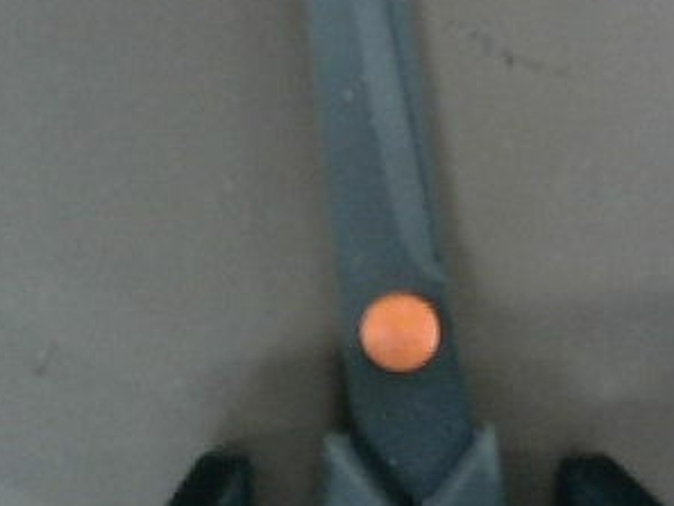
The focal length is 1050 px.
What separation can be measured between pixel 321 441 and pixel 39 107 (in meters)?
0.058

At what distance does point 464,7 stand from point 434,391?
1.94 inches

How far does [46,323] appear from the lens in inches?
5.51

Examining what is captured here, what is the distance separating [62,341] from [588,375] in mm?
70

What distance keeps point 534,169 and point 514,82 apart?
0.038 ft

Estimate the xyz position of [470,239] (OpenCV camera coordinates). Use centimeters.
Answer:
(1.8, -0.2, 13.8)

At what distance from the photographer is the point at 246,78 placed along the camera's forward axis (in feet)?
0.439

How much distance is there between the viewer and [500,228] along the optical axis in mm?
138

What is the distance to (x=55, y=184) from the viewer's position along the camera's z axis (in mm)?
136

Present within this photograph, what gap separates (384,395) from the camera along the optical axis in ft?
0.448

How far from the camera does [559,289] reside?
0.457ft

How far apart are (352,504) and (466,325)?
0.027m

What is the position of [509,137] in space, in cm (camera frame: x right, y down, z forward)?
(2.2, -1.5, 13.5)

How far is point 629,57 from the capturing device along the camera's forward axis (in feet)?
0.437

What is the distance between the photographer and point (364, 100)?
132 millimetres

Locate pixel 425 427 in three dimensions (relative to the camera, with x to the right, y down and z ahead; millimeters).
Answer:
(11, 22, 137)

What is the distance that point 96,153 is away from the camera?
0.136 m

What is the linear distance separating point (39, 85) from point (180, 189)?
22mm
